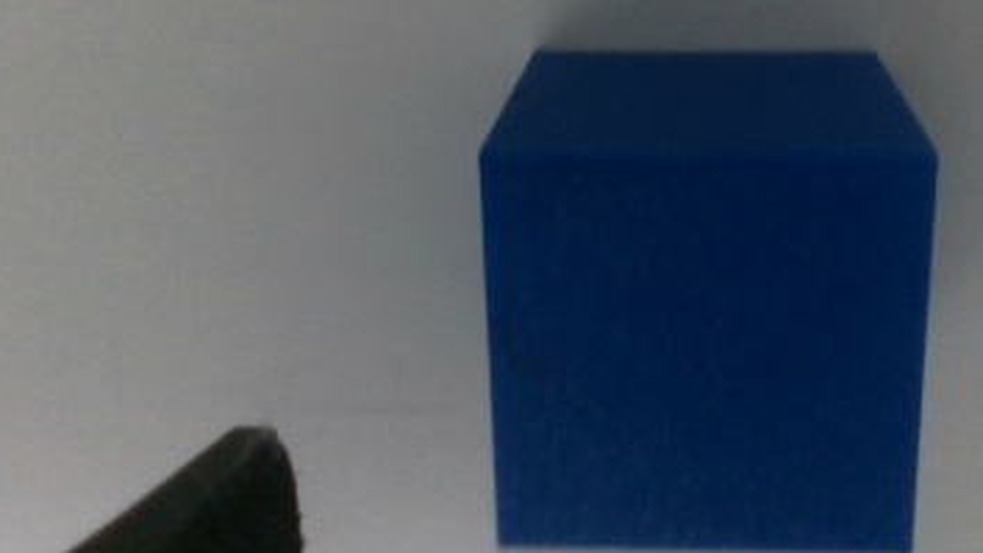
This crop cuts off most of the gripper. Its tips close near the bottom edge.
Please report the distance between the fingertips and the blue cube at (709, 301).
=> 2.9 cm
